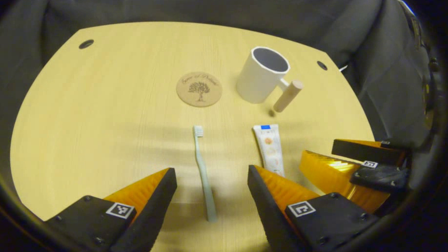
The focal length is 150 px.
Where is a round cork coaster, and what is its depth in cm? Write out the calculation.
Position in the image: (198, 86)
Opposite edges: (176, 89), (221, 89)
Size in pixels = 221 - 176 = 45 px
Actual size: about 9.8 cm
Depth = focal length * actual size / size in pixels = 150 * 9.8 / 45 = 32.7 cm
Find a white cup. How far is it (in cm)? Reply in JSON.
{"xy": [266, 69], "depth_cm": 24.5}
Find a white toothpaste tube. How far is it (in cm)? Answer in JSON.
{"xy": [268, 136], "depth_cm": 25.5}
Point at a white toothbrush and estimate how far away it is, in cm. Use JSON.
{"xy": [212, 216], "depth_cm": 16.9}
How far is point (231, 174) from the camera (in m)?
0.227
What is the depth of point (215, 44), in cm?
45.3
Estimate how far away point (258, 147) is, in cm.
26.4
